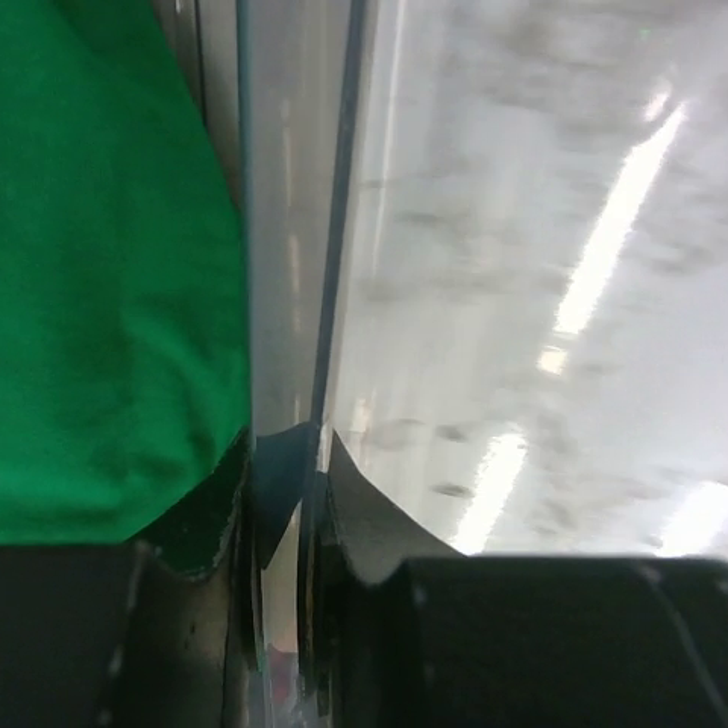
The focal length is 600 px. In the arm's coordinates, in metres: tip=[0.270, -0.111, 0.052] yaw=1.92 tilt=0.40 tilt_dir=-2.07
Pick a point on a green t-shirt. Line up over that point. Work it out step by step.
Green t-shirt: at (25, 299)
Going straight down, the gripper lands at: (326, 353)
Gap right in the image ≈ -0.076 m
Gap up in the image ≈ 0.026 m
Image right, in the arm's axes = (cos(yaw), sin(yaw)) = (cos(1.92), sin(1.92)) = (-0.342, 0.940)
Image up, in the arm's axes = (-sin(yaw), cos(yaw)) = (-0.940, -0.342)
Move = gap right × image right + gap up × image up = -0.076 × (-0.342, 0.940) + 0.026 × (-0.940, -0.342) = (0.002, -0.080) m
Goal = tip + move = (0.270, -0.111) + (0.002, -0.080) = (0.272, -0.191) m
Distance to move = √(0.002² + (-0.080)²) = 0.080 m
Lined up before the move (within 0.02 m)? 0.080 ≥ 0.02, so no
